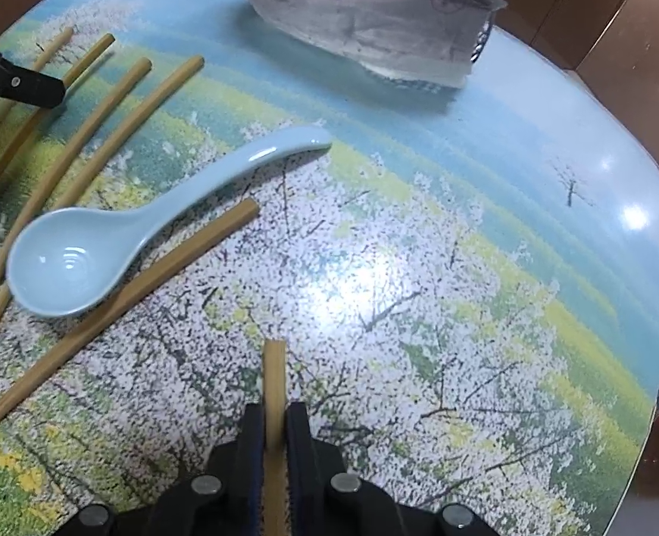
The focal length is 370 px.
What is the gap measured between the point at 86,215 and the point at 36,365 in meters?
0.070

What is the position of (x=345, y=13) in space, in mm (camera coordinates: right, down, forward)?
(13, -122, 144)

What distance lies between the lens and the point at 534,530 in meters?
0.120

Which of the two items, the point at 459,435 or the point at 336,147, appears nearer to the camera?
the point at 459,435

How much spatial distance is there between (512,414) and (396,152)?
0.430ft

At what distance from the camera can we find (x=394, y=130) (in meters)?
0.174

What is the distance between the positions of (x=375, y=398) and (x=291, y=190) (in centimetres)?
9.3

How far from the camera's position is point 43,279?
10.9 cm

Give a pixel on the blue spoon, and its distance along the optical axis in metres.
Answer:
(138, 231), 0.132 metres

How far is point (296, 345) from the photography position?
5.36 inches

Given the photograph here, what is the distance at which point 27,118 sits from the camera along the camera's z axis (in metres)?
0.155

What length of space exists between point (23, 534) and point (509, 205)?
0.294 metres

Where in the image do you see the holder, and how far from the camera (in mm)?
[370,16], 141 mm

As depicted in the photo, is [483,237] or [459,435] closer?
[459,435]

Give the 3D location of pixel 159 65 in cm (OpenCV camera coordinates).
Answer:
(-9.4, -12.5, 17.7)

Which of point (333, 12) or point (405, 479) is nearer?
point (405, 479)

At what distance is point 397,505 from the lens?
0.070 metres

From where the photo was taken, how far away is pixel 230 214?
0.146m

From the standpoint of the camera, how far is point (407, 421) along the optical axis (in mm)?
132
